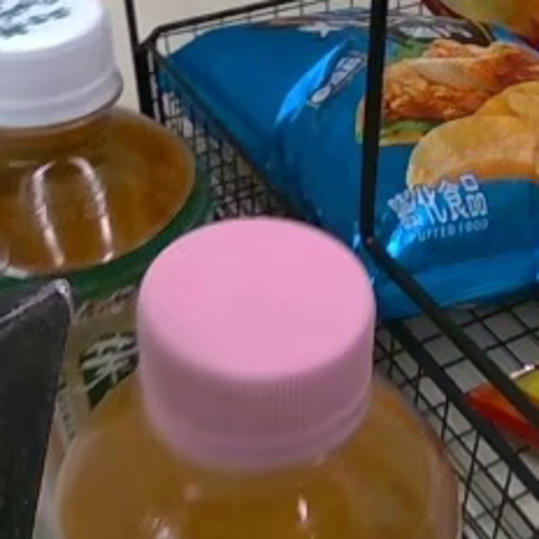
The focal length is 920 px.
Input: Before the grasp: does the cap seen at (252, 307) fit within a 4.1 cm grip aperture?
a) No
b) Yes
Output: b) Yes
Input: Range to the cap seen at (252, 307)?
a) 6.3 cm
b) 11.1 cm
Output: b) 11.1 cm
